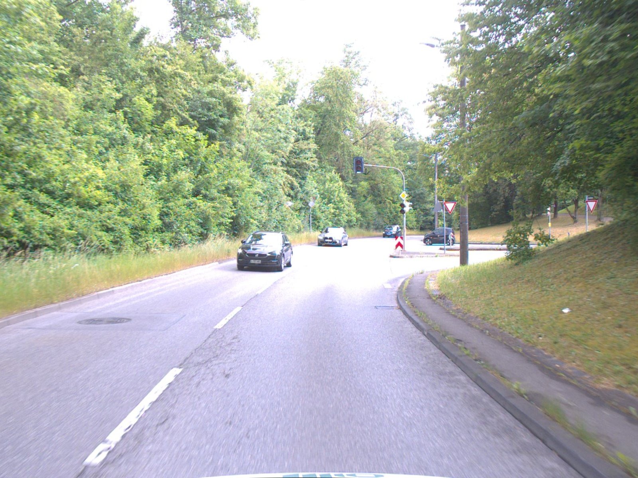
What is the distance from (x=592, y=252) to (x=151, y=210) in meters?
13.3

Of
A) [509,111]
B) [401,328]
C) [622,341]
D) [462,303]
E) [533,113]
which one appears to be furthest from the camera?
[509,111]

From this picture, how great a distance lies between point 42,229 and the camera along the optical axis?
15581 millimetres

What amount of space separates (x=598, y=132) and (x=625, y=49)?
14.4 ft

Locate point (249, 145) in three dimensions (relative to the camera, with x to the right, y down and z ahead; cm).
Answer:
(-479, -605, 4374)

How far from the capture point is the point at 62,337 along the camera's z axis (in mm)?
9120

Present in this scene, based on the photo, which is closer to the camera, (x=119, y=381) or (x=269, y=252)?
(x=119, y=381)

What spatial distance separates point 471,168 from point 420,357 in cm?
1085

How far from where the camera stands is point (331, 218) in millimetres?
62969

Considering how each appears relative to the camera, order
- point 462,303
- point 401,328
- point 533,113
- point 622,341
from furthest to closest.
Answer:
point 533,113, point 462,303, point 401,328, point 622,341

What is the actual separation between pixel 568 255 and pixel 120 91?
19.0 meters

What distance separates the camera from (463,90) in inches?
690

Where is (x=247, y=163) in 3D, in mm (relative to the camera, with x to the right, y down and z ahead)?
(-4783, -4785, 42848)

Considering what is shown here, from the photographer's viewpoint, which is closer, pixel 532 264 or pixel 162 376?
pixel 162 376

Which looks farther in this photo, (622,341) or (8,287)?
(8,287)

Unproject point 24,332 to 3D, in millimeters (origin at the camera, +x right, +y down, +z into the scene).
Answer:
(-4422, 1330, 9549)

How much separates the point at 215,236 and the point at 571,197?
60.0 ft

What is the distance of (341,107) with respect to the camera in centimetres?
7353

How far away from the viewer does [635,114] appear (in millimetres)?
10019

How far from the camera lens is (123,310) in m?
12.4

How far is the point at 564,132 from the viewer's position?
13376 mm

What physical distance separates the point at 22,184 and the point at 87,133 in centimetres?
656

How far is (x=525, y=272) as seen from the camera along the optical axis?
13736mm
